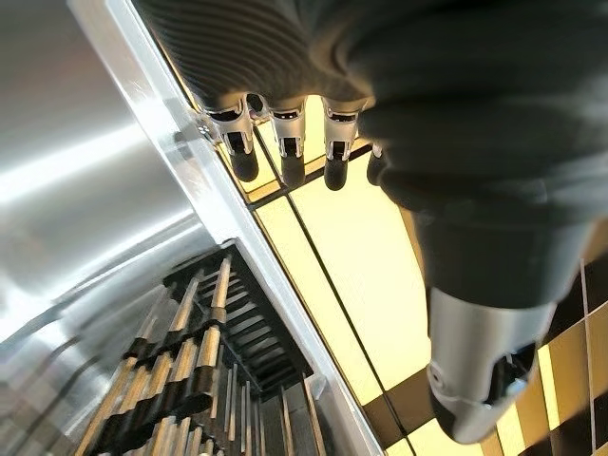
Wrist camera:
Does the point at (406, 62) fall at a range of less than 0.12 m from the camera? Yes or no?
Yes
please estimate depth for the point at (436, 243)
(Unit: metres) No need to be exact.
Around 0.06 m
By what amount is the point at (60, 126) deeper than the point at (275, 81)? (Unit: metres) No need to be exact.
Around 0.17 m
